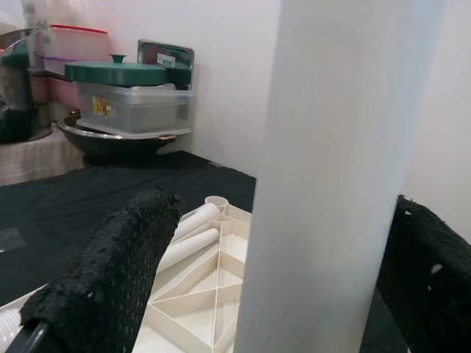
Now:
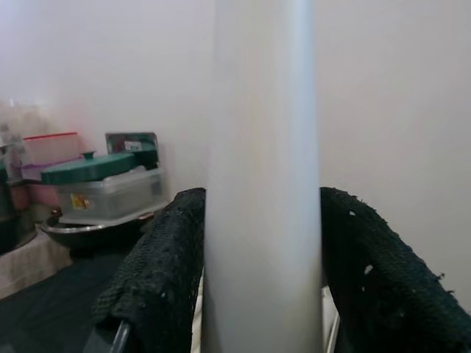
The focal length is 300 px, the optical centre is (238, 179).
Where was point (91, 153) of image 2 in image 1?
[121, 56]
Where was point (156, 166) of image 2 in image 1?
[187, 88]
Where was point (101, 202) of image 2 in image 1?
[123, 111]
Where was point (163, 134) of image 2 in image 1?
[202, 53]
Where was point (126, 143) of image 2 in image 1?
[159, 55]
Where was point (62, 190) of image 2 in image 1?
[85, 91]
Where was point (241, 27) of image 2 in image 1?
out of view
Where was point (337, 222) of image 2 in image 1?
on the gripper
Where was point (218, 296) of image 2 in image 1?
moved
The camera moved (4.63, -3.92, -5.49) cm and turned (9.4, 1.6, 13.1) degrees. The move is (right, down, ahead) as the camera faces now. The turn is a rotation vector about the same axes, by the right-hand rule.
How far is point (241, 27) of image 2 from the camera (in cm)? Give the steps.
In image 1: out of view, so can't triangulate
Depth by eye ≈ 7.8 cm
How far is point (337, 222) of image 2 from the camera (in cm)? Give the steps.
In image 1: it moves with the camera, so can't triangulate
Depth by eye ≈ 7.7 cm
